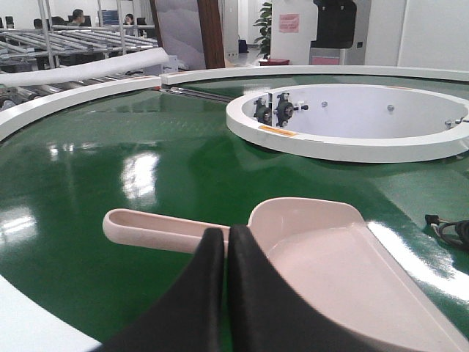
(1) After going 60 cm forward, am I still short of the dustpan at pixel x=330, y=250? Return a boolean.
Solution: False
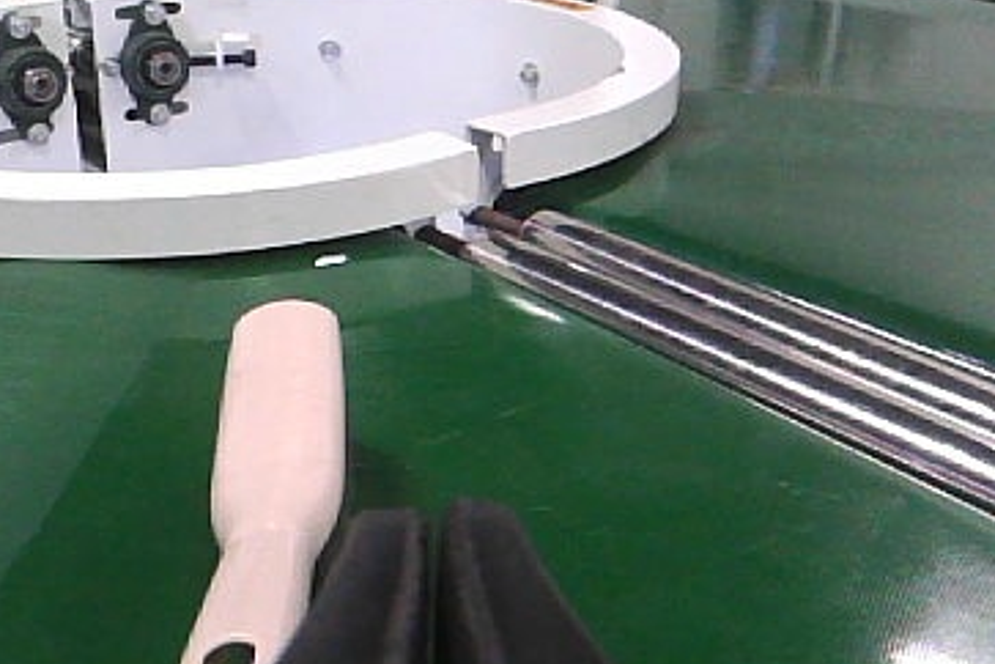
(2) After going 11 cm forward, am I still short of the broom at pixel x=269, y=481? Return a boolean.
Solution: True
